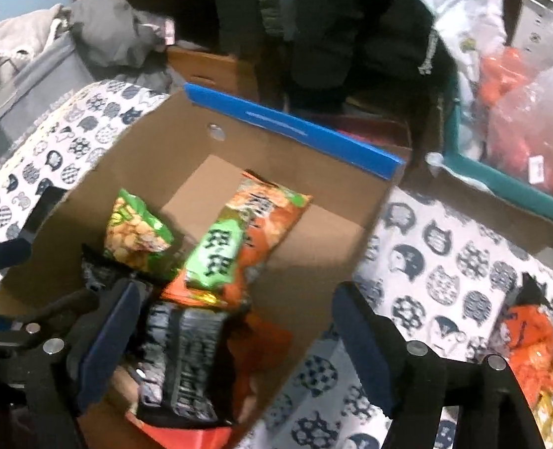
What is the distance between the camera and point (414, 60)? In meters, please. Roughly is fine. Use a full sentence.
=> In this image, the depth of point (414, 60) is roughly 0.45m.
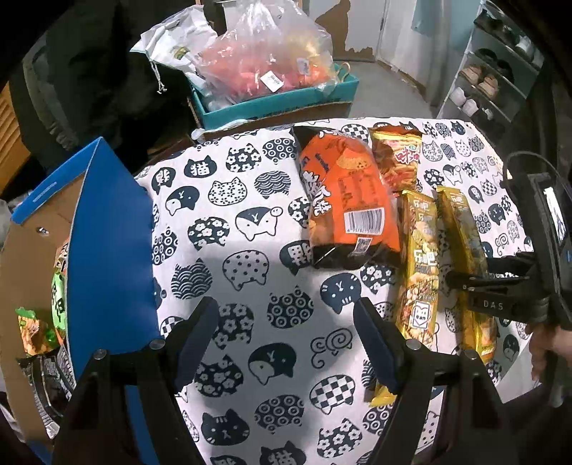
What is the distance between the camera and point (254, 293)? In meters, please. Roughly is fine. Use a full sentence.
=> In this image, the depth of point (254, 293) is roughly 0.19m.
